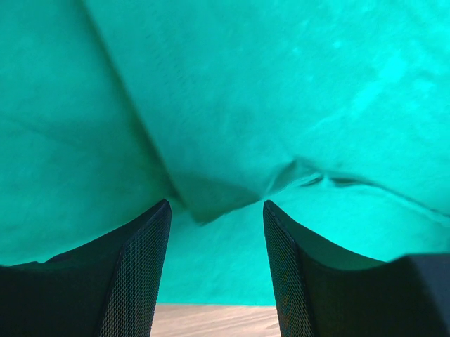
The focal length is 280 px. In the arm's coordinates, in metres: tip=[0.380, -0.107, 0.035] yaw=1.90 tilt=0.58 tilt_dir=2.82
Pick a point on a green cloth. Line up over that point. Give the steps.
Green cloth: pixel (213, 107)
Where the gripper would land: (204, 191)
Error right in the image ≈ 0.006 m
Error up in the image ≈ 0.050 m
Image right, in the arm's axes = (cos(yaw), sin(yaw)) = (cos(1.90), sin(1.90)) = (-0.323, 0.946)
Image up, in the arm's axes = (-sin(yaw), cos(yaw)) = (-0.946, -0.323)
Move = error right × image right + error up × image up = 0.006 × (-0.323, 0.946) + 0.050 × (-0.946, -0.323) = (-0.049, -0.010) m
New position = tip + move = (0.380, -0.107) + (-0.049, -0.010) = (0.331, -0.117) m
Distance to move = √((-0.049)² + (-0.010)²) = 0.050 m
Already lined up (within 0.02 m)? 0.050 ≥ 0.02, so no
